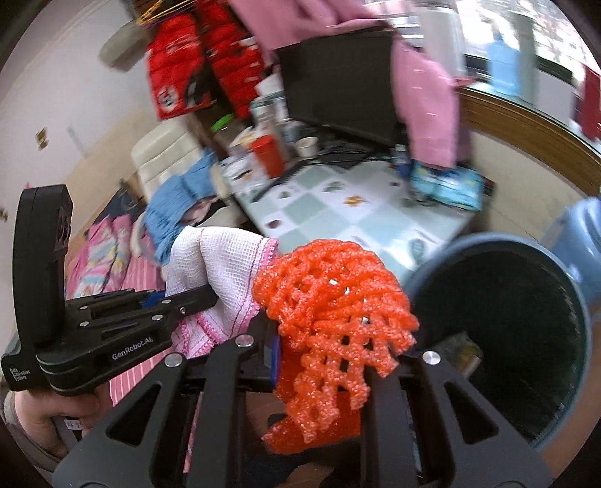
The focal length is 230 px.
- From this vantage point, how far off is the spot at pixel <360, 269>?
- 3.8 inches.
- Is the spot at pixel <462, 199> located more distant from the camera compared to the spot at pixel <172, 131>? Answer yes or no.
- No.
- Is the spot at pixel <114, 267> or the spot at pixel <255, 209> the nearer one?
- The spot at pixel <255, 209>.
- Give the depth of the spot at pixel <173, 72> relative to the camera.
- 27.9 inches.
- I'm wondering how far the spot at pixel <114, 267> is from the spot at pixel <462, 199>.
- 69.5 inches.
